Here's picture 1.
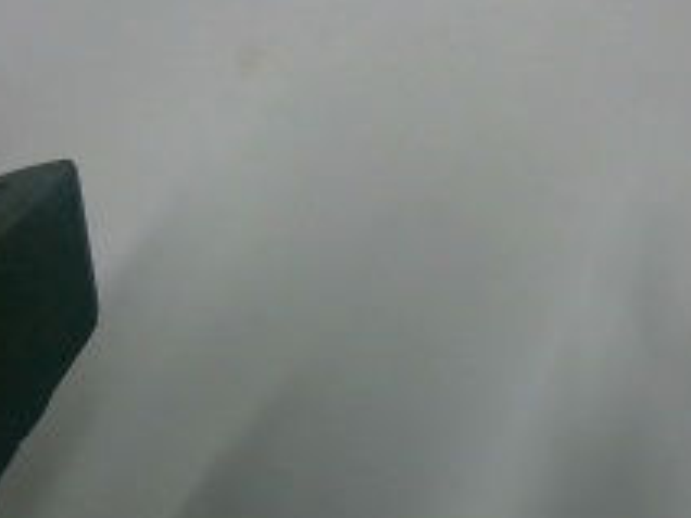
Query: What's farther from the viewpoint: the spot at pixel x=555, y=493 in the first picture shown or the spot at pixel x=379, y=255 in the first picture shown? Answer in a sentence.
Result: When the spot at pixel x=555, y=493 in the first picture shown and the spot at pixel x=379, y=255 in the first picture shown are compared by camera distance, the farther is the spot at pixel x=379, y=255 in the first picture shown.
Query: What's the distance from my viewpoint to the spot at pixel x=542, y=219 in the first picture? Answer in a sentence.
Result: In camera coordinates, the spot at pixel x=542, y=219 in the first picture has a depth of 0.134 meters.
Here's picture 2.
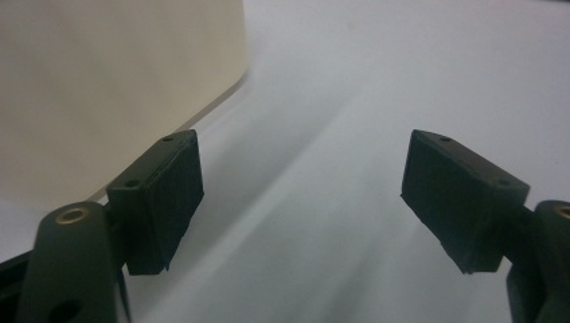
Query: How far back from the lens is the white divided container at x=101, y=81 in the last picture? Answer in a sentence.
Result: The white divided container at x=101, y=81 in the last picture is at a depth of 0.102 meters.
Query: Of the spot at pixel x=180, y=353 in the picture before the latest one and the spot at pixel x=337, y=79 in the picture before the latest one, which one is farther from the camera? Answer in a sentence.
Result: Seen from the camera, of the spot at pixel x=337, y=79 in the picture before the latest one and the spot at pixel x=180, y=353 in the picture before the latest one the further one is the spot at pixel x=337, y=79 in the picture before the latest one.
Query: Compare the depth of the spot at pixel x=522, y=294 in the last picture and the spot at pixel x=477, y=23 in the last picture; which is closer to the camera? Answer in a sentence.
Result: The nearer to the camera, of the spot at pixel x=522, y=294 in the last picture and the spot at pixel x=477, y=23 in the last picture, is the spot at pixel x=522, y=294 in the last picture.
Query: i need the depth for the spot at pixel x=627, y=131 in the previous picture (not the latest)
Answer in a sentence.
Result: The estimated depth of the spot at pixel x=627, y=131 in the previous picture (not the latest) from the camera is 0.142 meters.
